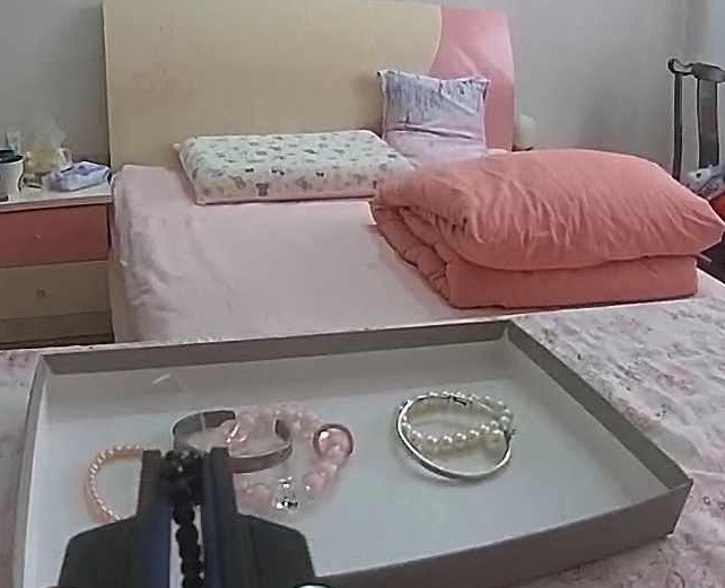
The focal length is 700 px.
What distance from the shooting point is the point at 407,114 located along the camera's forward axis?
2.32 metres

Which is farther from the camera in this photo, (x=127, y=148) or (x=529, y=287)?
(x=127, y=148)

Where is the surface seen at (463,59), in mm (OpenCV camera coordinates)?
(402, -849, 2448)

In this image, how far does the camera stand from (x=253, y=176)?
1870mm

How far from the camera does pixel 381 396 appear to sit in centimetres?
45.0

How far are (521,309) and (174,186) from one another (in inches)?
43.23

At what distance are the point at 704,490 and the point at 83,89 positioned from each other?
7.132 ft

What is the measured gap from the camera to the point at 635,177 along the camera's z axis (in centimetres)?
148.7

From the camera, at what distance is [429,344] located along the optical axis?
483 mm

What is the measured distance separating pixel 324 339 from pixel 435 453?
0.361ft

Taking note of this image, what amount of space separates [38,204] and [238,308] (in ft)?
2.98

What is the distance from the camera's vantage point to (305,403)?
17.04 inches

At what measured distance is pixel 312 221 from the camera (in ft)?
5.82

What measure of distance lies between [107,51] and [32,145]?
39.4 centimetres

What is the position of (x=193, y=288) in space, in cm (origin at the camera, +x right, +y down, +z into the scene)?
(-33.2, -1.2, 134.3)

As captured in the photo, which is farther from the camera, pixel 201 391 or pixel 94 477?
pixel 201 391

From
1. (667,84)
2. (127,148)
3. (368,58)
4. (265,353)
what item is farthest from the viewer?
(667,84)

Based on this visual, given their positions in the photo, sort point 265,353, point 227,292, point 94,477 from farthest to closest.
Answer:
point 227,292 > point 265,353 > point 94,477

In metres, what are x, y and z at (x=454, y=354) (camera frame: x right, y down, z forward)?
(0.066, 0.042, 0.488)

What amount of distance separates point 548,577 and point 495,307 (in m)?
1.09

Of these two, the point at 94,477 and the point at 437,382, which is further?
the point at 437,382

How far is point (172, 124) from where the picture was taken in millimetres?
2149

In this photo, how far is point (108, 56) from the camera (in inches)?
78.85
